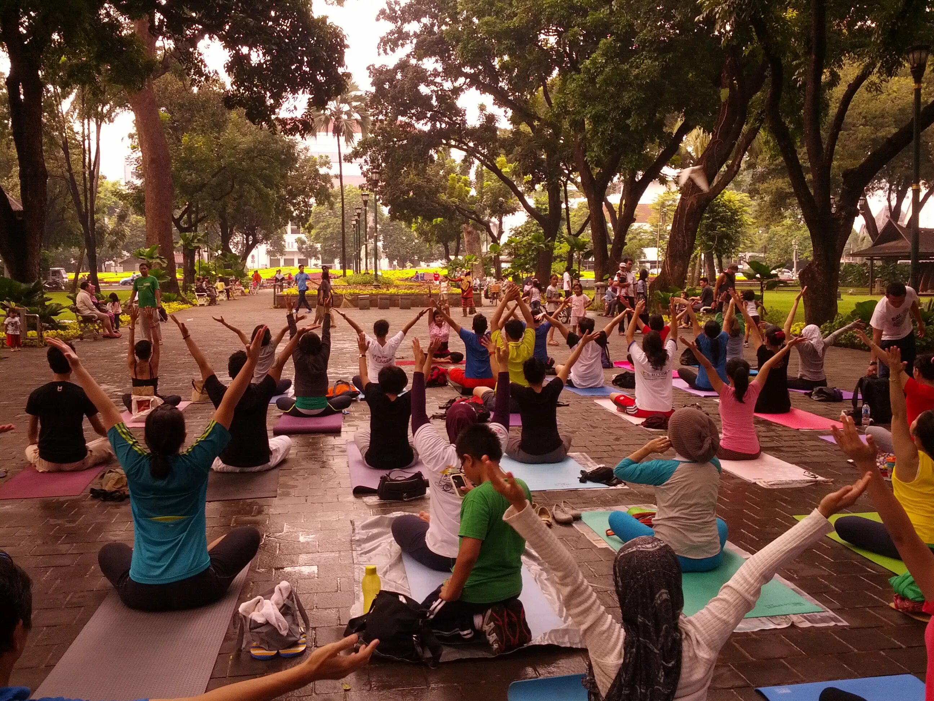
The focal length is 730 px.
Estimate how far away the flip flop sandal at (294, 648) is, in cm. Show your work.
Opposite edges: (279, 655), (307, 635)
Actual span: about 17.8 cm
Span in pixels = sqrt((307 - 279)^2 + (655 - 635)^2) = 34 px
Depth = focal length * actual span / span in pixels = 730 * 17.8 / 34 = 382.2 cm
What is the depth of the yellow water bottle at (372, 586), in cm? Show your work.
Opposite edges: (368, 564), (368, 612)
Actual span: about 27.1 cm
Span in pixels = 612 - 564 = 48 px
Depth = focal length * actual span / span in pixels = 730 * 27.1 / 48 = 412.1 cm
